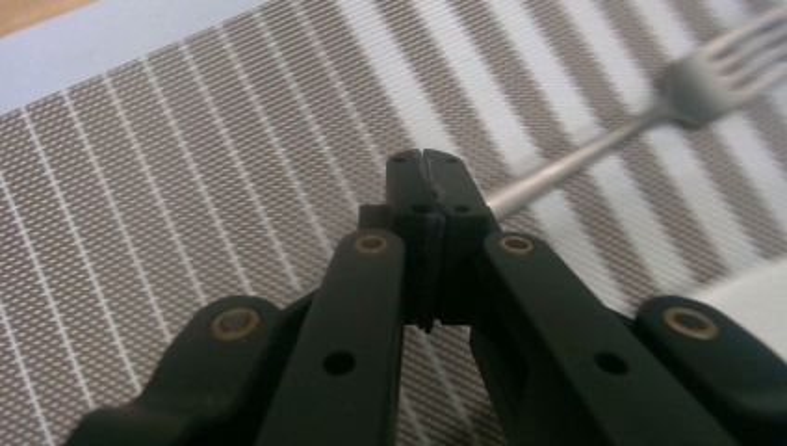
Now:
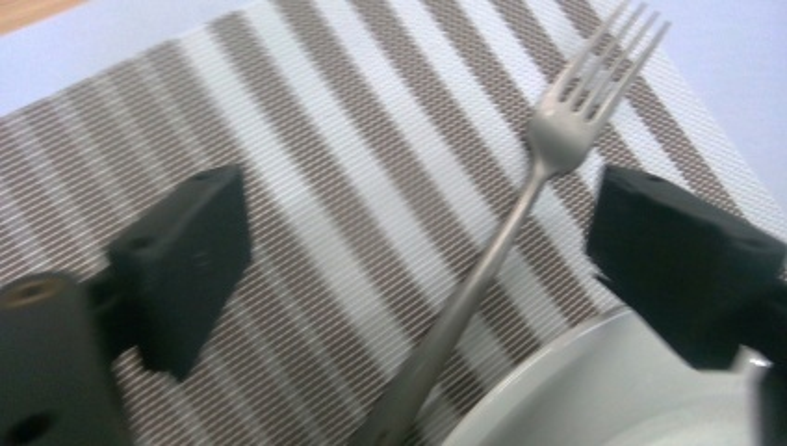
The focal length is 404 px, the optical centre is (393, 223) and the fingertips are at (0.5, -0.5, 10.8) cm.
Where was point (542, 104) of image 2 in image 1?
[687, 60]
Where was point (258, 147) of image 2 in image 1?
[396, 80]
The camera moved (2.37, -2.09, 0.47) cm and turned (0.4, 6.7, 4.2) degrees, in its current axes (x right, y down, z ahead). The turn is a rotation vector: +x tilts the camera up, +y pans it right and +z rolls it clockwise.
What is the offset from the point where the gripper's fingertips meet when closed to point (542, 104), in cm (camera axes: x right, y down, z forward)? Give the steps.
Same point in image 1: (687, 60)
Lens distortion: small
Without the rotation = (687, 60) rotated by (-0.4, -6.7, -4.2) degrees = (608, 57)
Disparity in x = 608 - 542 = 66 px
Pixels from centre = 608 - 393 = 215 px
Depth = (focal length · move right - pixels from centre · move ahead) / disparity = (404 · 2.37 - 215 · 0.47) / 66 = (957.48 - 101.05) / 66 = 856.43 / 66 = 13.0 cm
Right of the camera = (x - centre x) · depth / focal length = (542 - 393) · 13.0 / 404 = 4.8 cm
Down from the camera = (y - centre y) · depth / focal length = (104 - 223) · 13.0 / 404 = -3.8 cm
From the fingertips = (right, down, depth) - fingertips = (4.8, -3.8, 13.0) - (0.5, -0.5, 10.8) = (4.3, -3.3, 2.2) cm
Between the fingers? no
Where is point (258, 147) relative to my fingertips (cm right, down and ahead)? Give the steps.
Same point in image 1: (396, 80)
Lens distortion: small
Without the rotation = (396, 80) rotated by (-0.4, -6.7, -4.2) degrees = (338, 84)
Disparity in x = 338 - 258 = 80 px
Pixels from centre = 338 - 393 = -55 px
Depth = (focal length · move right - pixels from centre · move ahead) / disparity = (404 · 2.37 - (-55) · 0.47) / 80 = (957.48 - (-25.85)) / 80 = 983.33 / 80 = 12.3 cm
Right of the camera = (x - centre x) · depth / focal length = (258 - 393) · 12.3 / 404 = -4.1 cm
Down from the camera = (y - centre y) · depth / focal length = (147 - 223) · 12.3 / 404 = -2.3 cm
From the fingertips = (right, down, depth) - fingertips = (-4.1, -2.3, 12.3) - (0.5, -0.5, 10.8) = (-4.6, -1.8, 1.5) cm
Between the fingers? no
